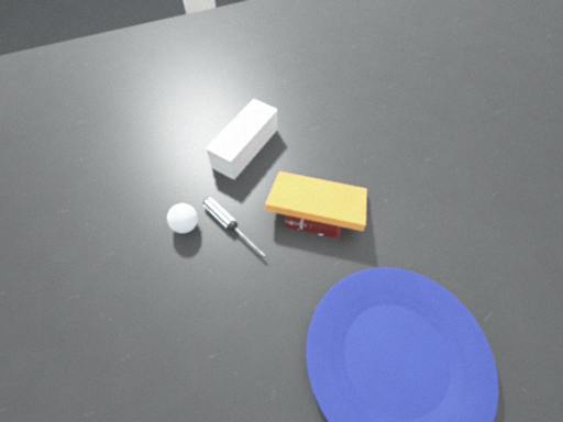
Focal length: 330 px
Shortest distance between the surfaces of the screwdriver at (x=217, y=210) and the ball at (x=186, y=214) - 2cm
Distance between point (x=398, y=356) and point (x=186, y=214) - 36cm
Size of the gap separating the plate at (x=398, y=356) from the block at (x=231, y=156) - 26cm
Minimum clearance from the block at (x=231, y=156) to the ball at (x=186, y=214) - 10cm
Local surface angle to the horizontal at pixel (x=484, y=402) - 13 deg
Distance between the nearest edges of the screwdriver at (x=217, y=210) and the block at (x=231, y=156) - 6cm
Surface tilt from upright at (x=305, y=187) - 70 deg
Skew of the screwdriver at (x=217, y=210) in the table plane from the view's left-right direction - 45 deg
